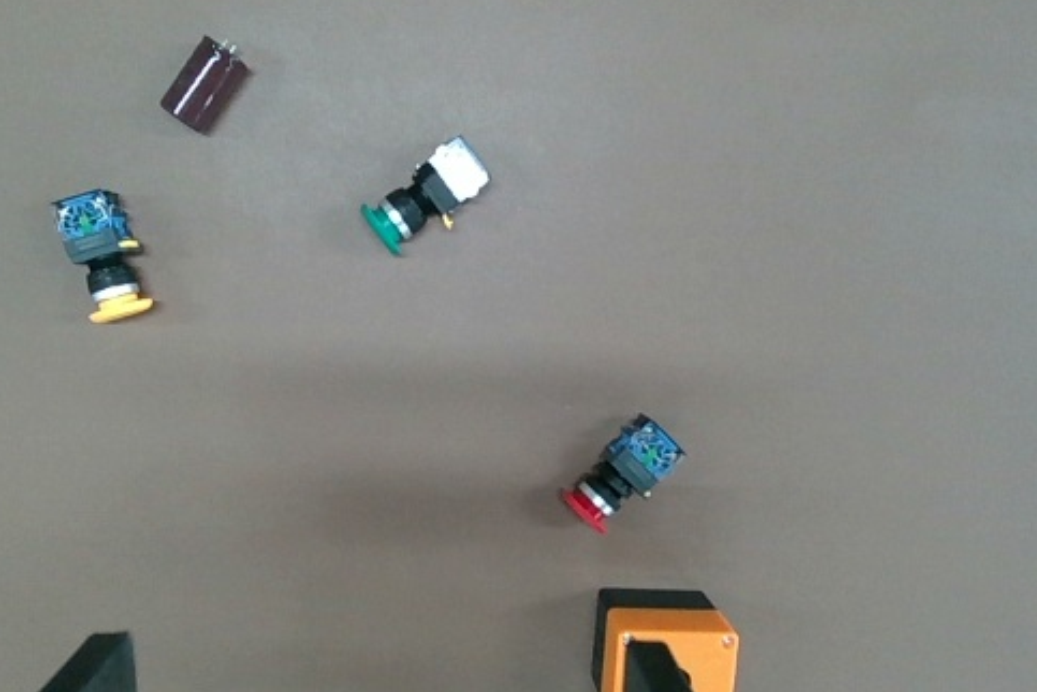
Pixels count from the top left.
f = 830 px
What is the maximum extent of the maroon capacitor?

About 54 mm

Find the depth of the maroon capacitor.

About 500 mm

